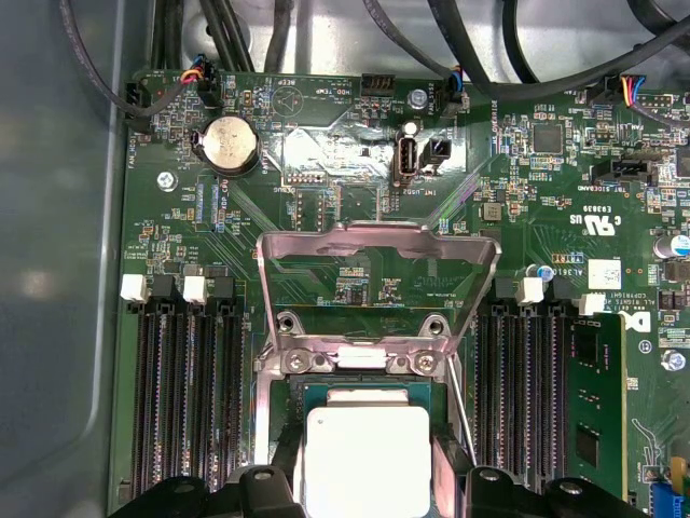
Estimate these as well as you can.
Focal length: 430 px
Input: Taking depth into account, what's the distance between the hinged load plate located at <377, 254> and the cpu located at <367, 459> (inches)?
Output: 2.8 in.
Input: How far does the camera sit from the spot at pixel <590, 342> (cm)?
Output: 14.5 cm.
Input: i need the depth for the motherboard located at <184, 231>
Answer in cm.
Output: 16.0 cm.
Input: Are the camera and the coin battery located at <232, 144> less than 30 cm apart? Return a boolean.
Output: True
